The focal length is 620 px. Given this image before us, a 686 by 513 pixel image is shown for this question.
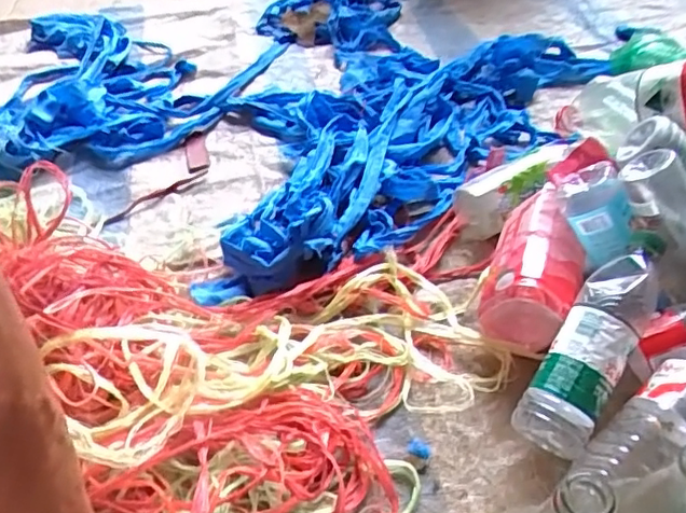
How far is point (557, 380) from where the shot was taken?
0.548m

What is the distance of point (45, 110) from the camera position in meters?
1.013

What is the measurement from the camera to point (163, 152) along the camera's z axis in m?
0.962

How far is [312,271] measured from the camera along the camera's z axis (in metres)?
0.769

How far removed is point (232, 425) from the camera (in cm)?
55.8

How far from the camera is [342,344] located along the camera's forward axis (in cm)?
66.3

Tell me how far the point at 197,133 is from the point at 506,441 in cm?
69.0

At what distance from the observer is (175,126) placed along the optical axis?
1.029 meters

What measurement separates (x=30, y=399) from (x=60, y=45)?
47.35 inches

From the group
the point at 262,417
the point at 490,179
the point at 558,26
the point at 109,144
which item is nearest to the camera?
the point at 262,417

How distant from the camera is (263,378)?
591mm

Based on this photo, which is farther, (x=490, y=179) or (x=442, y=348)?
(x=490, y=179)

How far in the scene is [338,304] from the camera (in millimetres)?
692

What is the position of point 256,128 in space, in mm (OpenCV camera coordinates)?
(-143, -211, 1023)

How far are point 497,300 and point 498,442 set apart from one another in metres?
0.141

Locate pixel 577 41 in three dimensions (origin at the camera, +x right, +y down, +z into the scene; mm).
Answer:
(475, -435, 1253)

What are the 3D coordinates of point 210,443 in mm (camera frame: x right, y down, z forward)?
(-116, 165, 546)

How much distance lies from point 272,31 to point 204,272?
0.746m

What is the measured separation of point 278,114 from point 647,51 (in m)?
0.603

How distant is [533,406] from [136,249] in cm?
53.5

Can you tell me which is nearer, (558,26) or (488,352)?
(488,352)

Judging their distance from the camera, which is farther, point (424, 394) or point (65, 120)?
point (65, 120)

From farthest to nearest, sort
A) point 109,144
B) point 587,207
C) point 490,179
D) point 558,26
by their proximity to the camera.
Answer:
point 558,26
point 109,144
point 490,179
point 587,207
